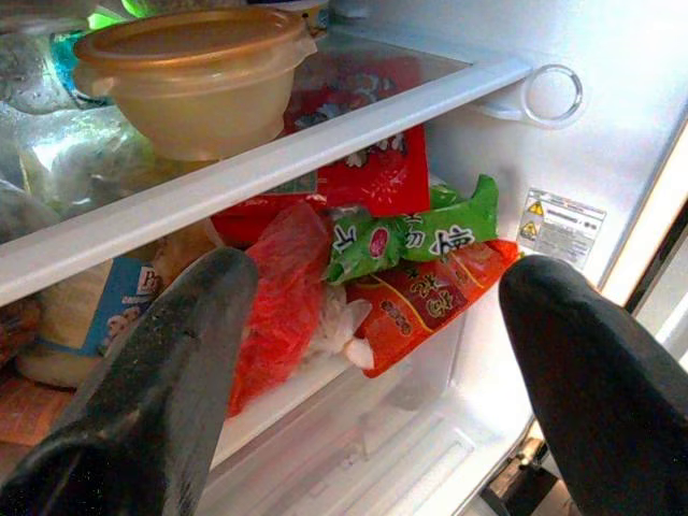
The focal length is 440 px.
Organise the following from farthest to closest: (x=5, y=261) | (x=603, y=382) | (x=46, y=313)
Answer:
(x=46, y=313), (x=5, y=261), (x=603, y=382)

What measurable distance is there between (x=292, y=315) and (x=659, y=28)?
0.320m

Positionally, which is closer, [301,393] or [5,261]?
[5,261]

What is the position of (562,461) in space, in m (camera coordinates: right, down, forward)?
(0.039, 0.037, 0.078)

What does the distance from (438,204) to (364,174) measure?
0.081 meters

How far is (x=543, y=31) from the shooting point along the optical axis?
33.6 centimetres

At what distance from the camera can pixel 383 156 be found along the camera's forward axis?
34.6 centimetres

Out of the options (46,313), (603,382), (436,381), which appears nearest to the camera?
(603,382)

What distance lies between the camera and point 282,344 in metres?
0.327

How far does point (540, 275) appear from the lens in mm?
88

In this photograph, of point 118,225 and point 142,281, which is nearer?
point 118,225

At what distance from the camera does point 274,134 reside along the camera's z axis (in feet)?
0.879

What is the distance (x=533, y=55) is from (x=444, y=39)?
3.38 inches

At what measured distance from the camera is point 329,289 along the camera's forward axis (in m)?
0.363

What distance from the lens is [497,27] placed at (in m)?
0.359

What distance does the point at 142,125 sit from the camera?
0.756ft

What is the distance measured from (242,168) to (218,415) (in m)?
0.169

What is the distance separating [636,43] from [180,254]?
0.361 meters

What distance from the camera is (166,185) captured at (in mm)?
207

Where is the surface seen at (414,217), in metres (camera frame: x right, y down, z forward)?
(0.058, -0.034, 0.379)

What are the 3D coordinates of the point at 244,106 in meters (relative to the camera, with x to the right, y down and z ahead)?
(-0.056, -0.082, 0.240)

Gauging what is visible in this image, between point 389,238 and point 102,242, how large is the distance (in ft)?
0.792

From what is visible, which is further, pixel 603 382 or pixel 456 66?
pixel 456 66
